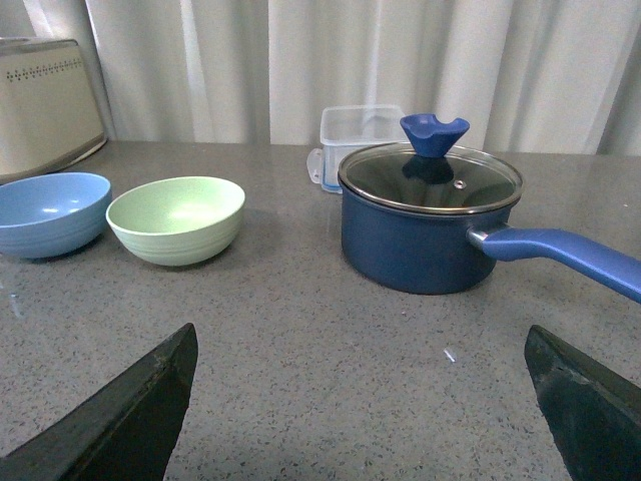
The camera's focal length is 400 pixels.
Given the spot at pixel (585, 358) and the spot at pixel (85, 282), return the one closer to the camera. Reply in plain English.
The spot at pixel (585, 358), it seems.
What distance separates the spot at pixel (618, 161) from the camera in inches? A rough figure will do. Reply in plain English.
Looks like 27 inches.
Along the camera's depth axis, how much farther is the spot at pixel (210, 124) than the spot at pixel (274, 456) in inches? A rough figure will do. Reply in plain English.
The gap is 20 inches.
